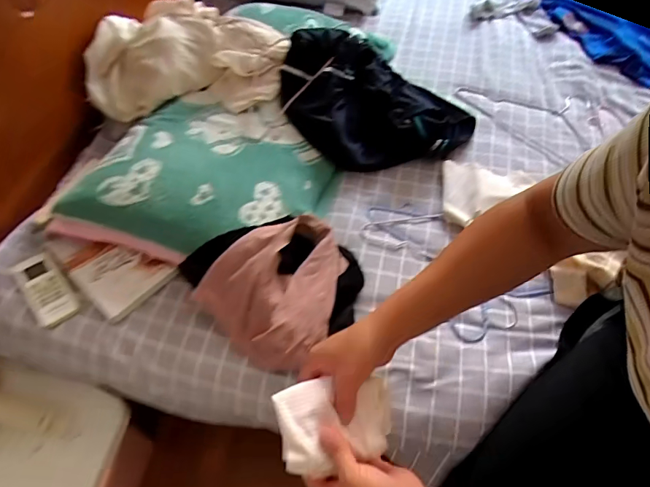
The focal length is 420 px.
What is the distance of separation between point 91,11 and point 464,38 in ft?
2.77

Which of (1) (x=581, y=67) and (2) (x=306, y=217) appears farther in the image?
(1) (x=581, y=67)

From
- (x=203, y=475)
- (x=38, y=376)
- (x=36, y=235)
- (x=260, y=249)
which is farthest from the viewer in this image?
(x=203, y=475)

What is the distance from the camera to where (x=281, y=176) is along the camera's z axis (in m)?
0.76

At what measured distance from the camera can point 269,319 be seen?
0.61 m

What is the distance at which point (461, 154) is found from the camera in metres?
0.85

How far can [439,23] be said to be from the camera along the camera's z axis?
110.3 centimetres

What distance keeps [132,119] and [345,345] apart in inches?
24.83

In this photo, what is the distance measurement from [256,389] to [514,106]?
2.659 ft

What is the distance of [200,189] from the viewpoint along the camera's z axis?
69.1 cm

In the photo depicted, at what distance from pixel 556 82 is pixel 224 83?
756 mm

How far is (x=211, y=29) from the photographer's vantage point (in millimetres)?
868

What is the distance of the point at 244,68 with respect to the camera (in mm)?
828

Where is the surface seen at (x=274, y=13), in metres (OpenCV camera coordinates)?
(-0.122, -0.558, 1.023)

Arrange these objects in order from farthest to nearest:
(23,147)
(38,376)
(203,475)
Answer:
(203,475), (23,147), (38,376)

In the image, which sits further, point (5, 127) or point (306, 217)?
point (5, 127)

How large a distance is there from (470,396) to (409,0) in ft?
3.67

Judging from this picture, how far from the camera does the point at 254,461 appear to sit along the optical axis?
99.7 centimetres

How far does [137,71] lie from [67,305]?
441 mm

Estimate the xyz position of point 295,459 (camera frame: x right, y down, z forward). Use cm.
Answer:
(-2.9, 20.9, 40.7)

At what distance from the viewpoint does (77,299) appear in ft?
2.23

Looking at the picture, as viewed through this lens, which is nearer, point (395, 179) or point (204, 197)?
point (204, 197)

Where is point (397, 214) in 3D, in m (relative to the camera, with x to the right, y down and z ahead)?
(0.134, -0.053, 0.781)
